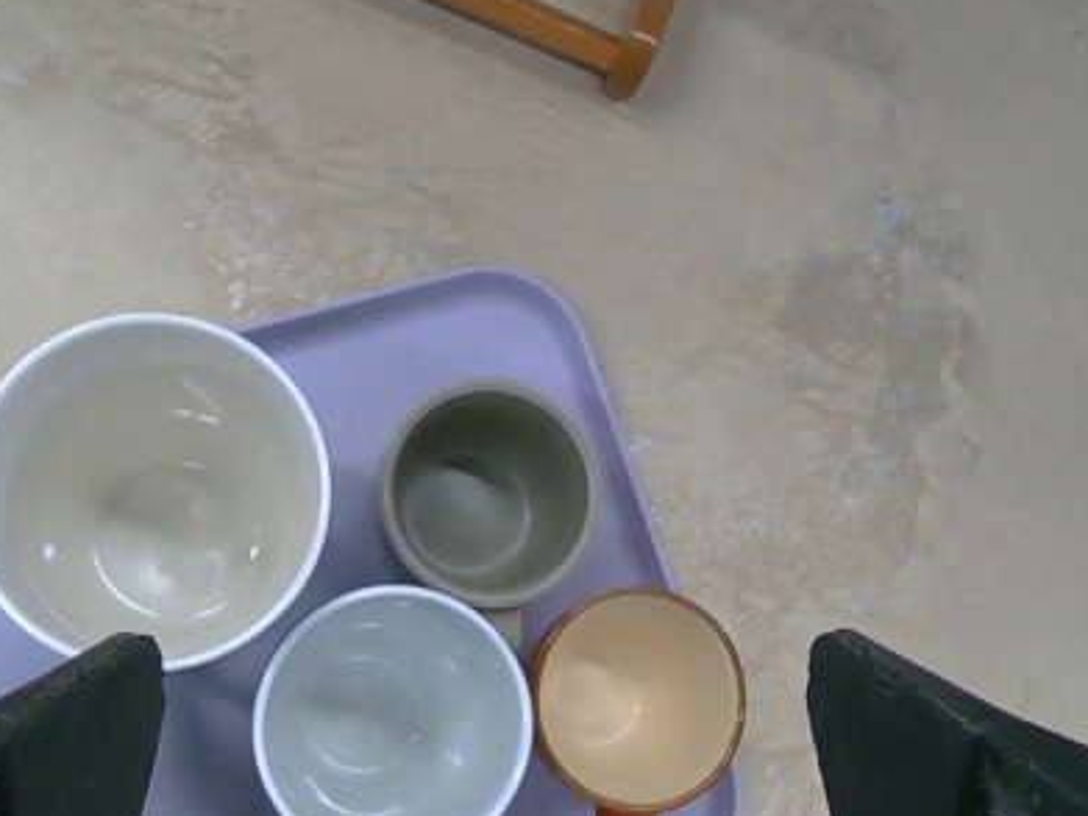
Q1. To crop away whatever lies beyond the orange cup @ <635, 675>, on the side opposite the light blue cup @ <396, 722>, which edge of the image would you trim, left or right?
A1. Right

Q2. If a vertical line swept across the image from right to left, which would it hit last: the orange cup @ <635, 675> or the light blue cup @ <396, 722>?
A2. The light blue cup

